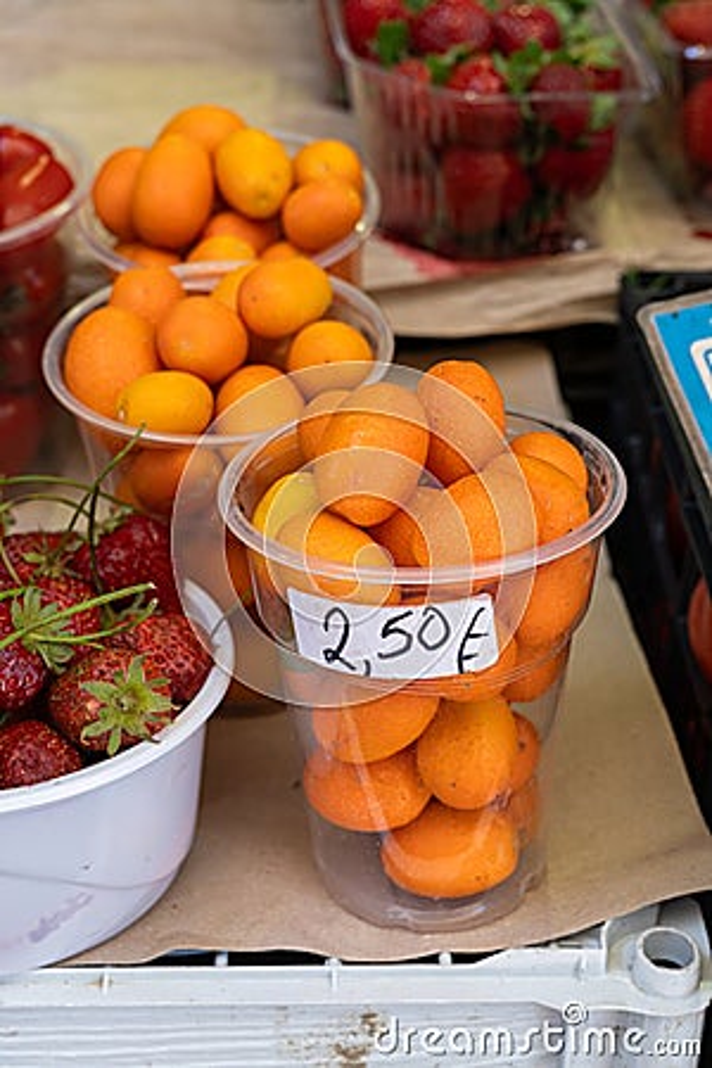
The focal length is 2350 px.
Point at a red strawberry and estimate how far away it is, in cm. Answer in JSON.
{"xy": [110, 701], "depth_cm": 58.7}
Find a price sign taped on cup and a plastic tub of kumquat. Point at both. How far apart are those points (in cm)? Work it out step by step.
Price sign taped on cup: pixel (395, 637), depth ~ 56.7 cm
Plastic tub of kumquat: pixel (426, 627), depth ~ 56.6 cm
Gap across the image ~ 0.8 cm
Depth gap = 56.7 - 56.6 = 0.1 cm
Total distance = sqrt(gap across the image**2 + depth gap**2) = sqrt(0.8**2 + 0.1**2) = 0.8 cm
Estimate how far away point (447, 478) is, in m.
0.585
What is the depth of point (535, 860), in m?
0.640
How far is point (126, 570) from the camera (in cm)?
64.5
